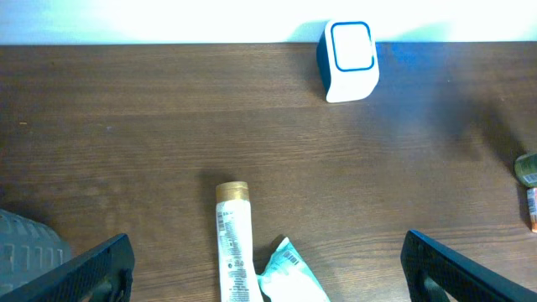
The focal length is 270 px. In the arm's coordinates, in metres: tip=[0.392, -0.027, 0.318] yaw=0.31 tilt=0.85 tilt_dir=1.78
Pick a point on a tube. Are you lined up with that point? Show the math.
Tube: at (239, 286)
Spot straight below the gripper: (243, 257)
Gap right in the picture ≈ -0.004 m
Gap up in the picture ≈ -0.035 m
Picture right, in the arm's axes = (cos(yaw), sin(yaw)) = (cos(0.31), sin(0.31)) = (0.952, 0.305)
Picture up, in the arm's axes = (-sin(yaw), cos(yaw)) = (-0.305, 0.952)
Move = gap right × picture right + gap up × picture up = -0.004 × (0.952, 0.305) + (-0.035) × (-0.305, 0.952) = (0.007, -0.035) m
Goal = tip + move = (0.392, -0.027) + (0.007, -0.035) = (0.399, -0.062) m
Distance to move = √(0.007² + (-0.035)²) = 0.036 m
Lined up (within 0.02 m)? 0.036 ≥ 0.02, so no
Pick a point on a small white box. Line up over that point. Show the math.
Small white box: at (347, 62)
Spot straight below the gripper: (243, 257)
Gap right in the picture ≈ 0.160 m
Gap up in the picture ≈ 0.307 m
Picture right, in the arm's axes = (cos(yaw), sin(yaw)) = (cos(0.31), sin(0.31)) = (0.952, 0.305)
Picture up, in the arm's axes = (-sin(yaw), cos(yaw)) = (-0.305, 0.952)
Move = gap right × picture right + gap up × picture up = 0.160 × (0.952, 0.305) + 0.307 × (-0.305, 0.952) = (0.059, 0.341) m
Goal = tip + move = (0.392, -0.027) + (0.059, 0.341) = (0.451, 0.314) m
Distance to move = √(0.059² + 0.341²) = 0.346 m
Lined up already (within 0.02 m)? 0.346 ≥ 0.02, so no
